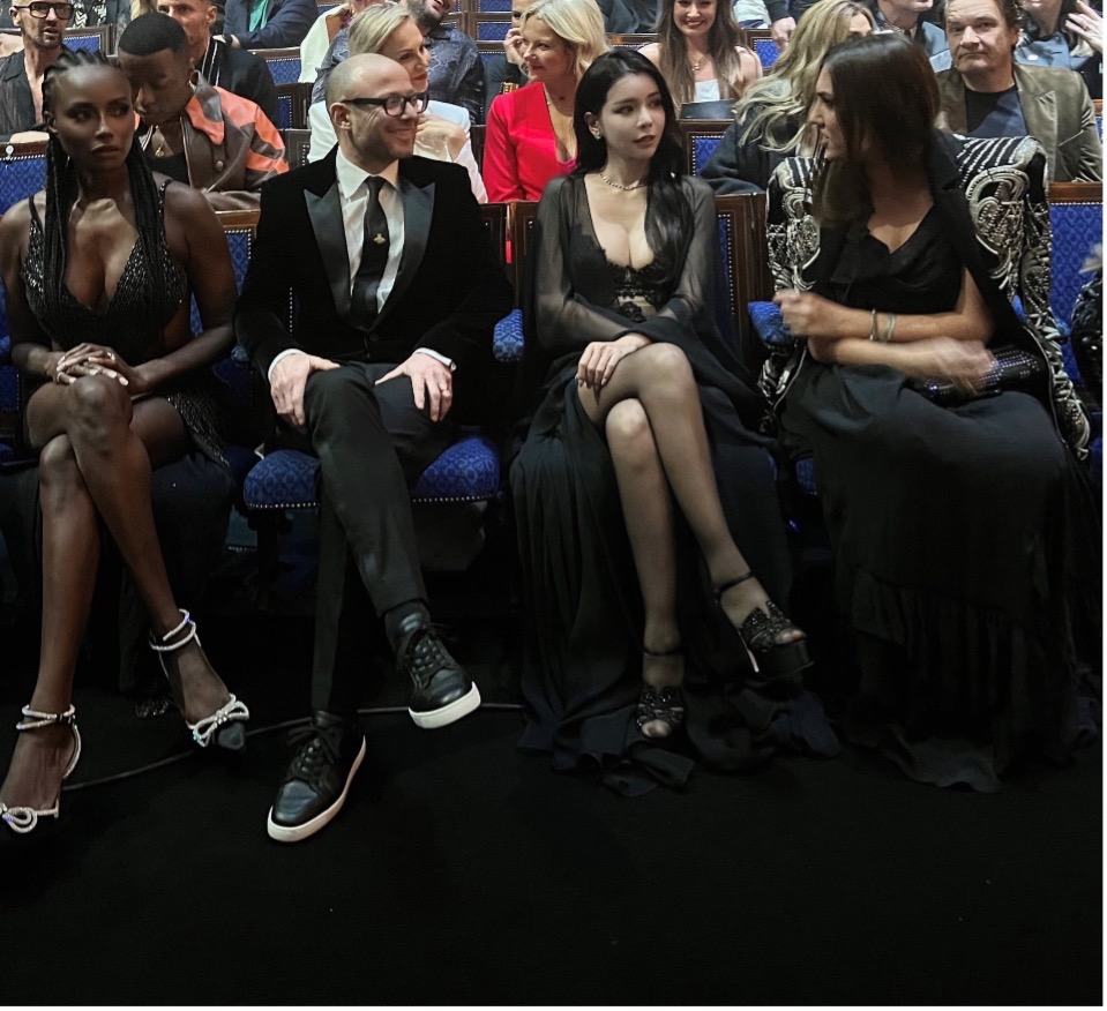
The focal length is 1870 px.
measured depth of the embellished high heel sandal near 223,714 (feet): 11.0
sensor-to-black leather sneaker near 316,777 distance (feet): 10.5
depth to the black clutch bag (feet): 11.3
